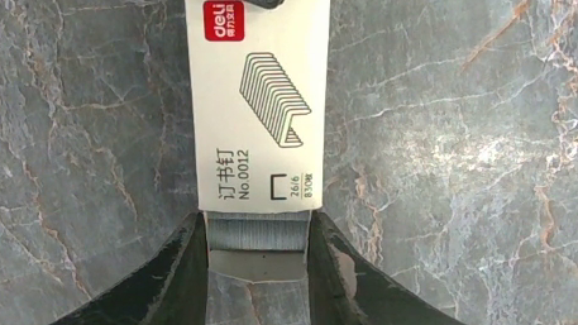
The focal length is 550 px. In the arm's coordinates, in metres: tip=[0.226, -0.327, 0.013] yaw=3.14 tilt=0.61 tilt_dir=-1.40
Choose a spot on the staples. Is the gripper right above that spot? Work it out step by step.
Staples: pixel (257, 247)
Going straight down, the gripper lands at: (258, 224)
Error right in the picture ≈ 0.001 m
Error up in the picture ≈ -0.002 m
Picture right, in the arm's axes = (cos(yaw), sin(yaw)) = (cos(3.14), sin(3.14)) = (-1.000, 0.002)
Picture up, in the arm's axes = (-sin(yaw), cos(yaw)) = (-0.002, -1.000)
Move = error right · picture right + error up · picture up = 0.001 · (-1.000, 0.002) + (-0.002) · (-0.002, -1.000) = (-0.001, 0.002) m
Goal = tip + move = (0.226, -0.327) + (-0.001, 0.002) = (0.225, -0.325) m
Distance to move = √((-0.001)² + 0.002²) = 0.002 m
Lined up (within 0.02 m)? 0.002 < 0.02, so yes
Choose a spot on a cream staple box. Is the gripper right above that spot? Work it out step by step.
Cream staple box: pixel (257, 104)
Going straight down, the gripper lands at: (258, 224)
Error right in the picture ≈ 0.002 m
Error up in the picture ≈ 0.037 m
Picture right, in the arm's axes = (cos(yaw), sin(yaw)) = (cos(3.14), sin(3.14)) = (-1.000, 0.002)
Picture up, in the arm's axes = (-sin(yaw), cos(yaw)) = (-0.002, -1.000)
Move = error right · picture right + error up · picture up = 0.002 · (-1.000, 0.002) + 0.037 · (-0.002, -1.000) = (-0.002, -0.037) m
Goal = tip + move = (0.226, -0.327) + (-0.002, -0.037) = (0.224, -0.364) m
Distance to move = √((-0.002)² + (-0.037)²) = 0.037 m
Lined up (within 0.02 m)? 0.037 ≥ 0.02, so no
